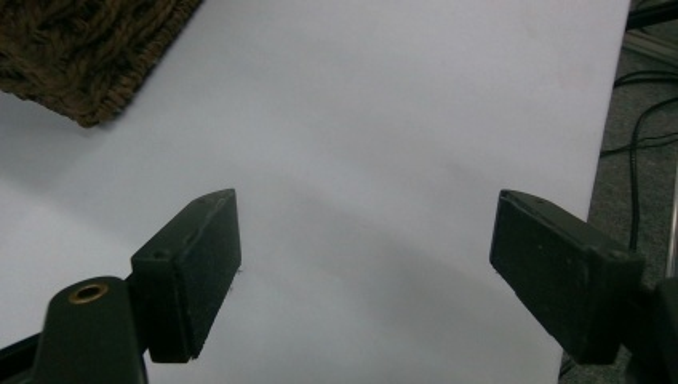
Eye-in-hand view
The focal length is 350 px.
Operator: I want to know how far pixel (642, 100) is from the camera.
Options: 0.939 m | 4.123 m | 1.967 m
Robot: 0.939 m
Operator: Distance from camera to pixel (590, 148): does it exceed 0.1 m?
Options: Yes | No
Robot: Yes
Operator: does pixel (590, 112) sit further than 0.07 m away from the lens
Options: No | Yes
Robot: Yes
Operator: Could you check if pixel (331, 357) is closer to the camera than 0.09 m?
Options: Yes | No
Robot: No
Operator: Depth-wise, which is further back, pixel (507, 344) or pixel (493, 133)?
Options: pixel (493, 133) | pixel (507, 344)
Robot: pixel (493, 133)
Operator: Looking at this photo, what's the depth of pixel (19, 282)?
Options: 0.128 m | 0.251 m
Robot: 0.128 m
